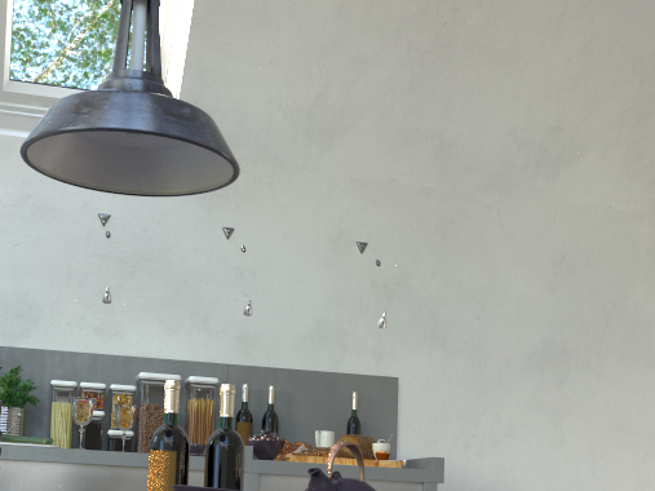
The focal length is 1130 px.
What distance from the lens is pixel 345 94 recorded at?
16.1ft

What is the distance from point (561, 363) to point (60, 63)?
2566 millimetres

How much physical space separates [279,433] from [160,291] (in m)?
0.78

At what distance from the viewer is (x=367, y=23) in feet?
15.5

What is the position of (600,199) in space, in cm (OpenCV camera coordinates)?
(129, -21, 542)

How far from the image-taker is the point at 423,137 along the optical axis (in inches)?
200

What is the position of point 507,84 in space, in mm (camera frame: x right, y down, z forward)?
(778, -679, 4996)

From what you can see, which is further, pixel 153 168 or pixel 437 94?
pixel 437 94

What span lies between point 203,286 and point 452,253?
45.8 inches

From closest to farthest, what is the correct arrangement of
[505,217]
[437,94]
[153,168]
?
[153,168], [437,94], [505,217]

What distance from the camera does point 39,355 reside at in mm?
4560

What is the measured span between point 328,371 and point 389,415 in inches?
13.0

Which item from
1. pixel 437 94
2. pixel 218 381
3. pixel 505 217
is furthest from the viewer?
pixel 505 217

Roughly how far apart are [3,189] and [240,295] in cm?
107

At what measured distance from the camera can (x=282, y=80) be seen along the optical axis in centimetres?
481

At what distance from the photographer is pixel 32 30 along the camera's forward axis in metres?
4.70

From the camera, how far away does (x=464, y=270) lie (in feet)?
17.0

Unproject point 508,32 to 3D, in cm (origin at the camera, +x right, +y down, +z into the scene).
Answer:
(76, -87, 486)

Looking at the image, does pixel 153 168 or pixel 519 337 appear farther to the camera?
pixel 519 337

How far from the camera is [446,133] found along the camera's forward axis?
5.09 metres

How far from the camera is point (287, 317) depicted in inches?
193

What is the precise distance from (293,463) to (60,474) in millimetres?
864

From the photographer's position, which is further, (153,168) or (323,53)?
(323,53)
